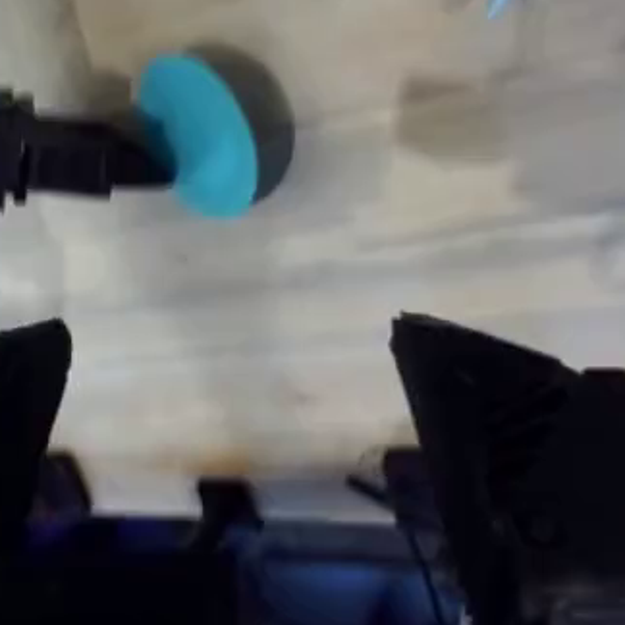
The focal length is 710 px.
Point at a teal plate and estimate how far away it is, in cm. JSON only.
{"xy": [199, 135], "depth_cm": 46.4}
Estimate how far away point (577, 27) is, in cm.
38.5
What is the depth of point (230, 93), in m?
0.43
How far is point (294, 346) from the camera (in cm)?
52.4
